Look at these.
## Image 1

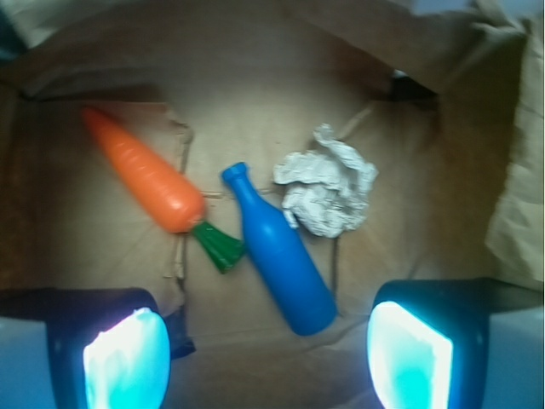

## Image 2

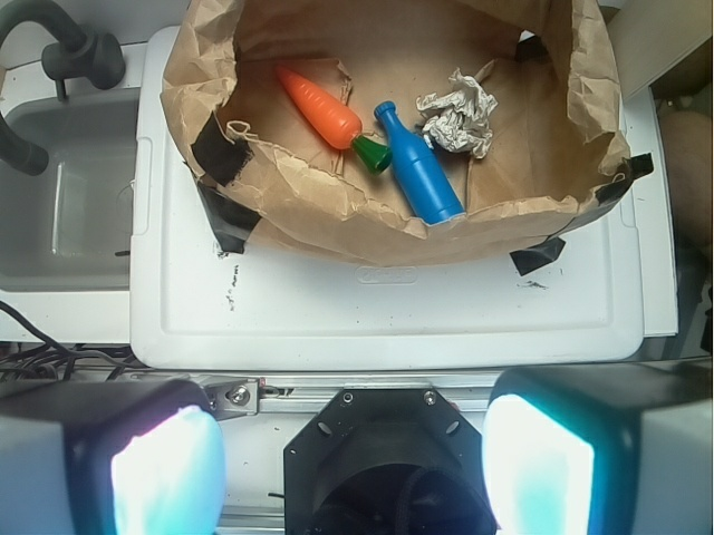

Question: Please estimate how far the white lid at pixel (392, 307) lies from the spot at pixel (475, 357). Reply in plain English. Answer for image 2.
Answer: The white lid at pixel (392, 307) and the spot at pixel (475, 357) are 0.073 meters apart.

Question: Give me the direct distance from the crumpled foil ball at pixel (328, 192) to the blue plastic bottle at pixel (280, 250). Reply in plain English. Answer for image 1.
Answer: The Euclidean distance from the crumpled foil ball at pixel (328, 192) to the blue plastic bottle at pixel (280, 250) measures 0.043 meters.

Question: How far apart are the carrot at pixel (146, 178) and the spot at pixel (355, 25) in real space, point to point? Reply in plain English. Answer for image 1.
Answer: The carrot at pixel (146, 178) and the spot at pixel (355, 25) are 0.130 meters apart.

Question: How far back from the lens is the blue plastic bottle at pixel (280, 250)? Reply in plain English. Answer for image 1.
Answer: Looking through the camera, the blue plastic bottle at pixel (280, 250) is about 0.161 meters away.

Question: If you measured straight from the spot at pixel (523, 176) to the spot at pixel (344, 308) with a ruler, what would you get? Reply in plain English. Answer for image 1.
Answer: The vector from the spot at pixel (523, 176) to the spot at pixel (344, 308) has a length of 0.130 meters.

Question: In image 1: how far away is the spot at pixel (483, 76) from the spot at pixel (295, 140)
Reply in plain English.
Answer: A straight line from the spot at pixel (295, 140) to the spot at pixel (483, 76) would be 0.106 meters long.

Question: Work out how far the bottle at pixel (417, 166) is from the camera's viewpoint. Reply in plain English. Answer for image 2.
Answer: The depth of the bottle at pixel (417, 166) is 0.266 meters.

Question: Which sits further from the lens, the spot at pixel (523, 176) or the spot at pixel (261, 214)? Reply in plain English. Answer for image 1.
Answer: Measured from the camera, the farther of the spot at pixel (261, 214) and the spot at pixel (523, 176) is the spot at pixel (261, 214).

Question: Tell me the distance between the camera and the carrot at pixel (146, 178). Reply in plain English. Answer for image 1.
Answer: The picture puts the carrot at pixel (146, 178) at a depth of 0.150 meters.

